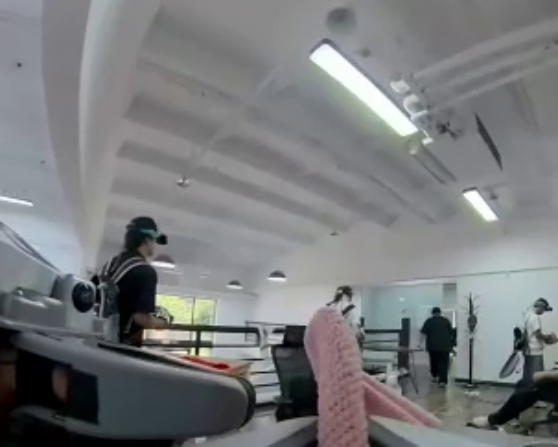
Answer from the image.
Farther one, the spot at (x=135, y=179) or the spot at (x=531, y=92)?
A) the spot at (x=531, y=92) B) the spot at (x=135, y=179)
B
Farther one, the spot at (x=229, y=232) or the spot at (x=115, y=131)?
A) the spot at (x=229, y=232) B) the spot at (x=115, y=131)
A
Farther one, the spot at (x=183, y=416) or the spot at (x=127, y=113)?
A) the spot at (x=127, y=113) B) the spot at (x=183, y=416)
A
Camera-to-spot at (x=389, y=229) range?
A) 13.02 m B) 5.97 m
B
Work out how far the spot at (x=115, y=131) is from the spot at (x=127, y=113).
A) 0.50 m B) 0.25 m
A
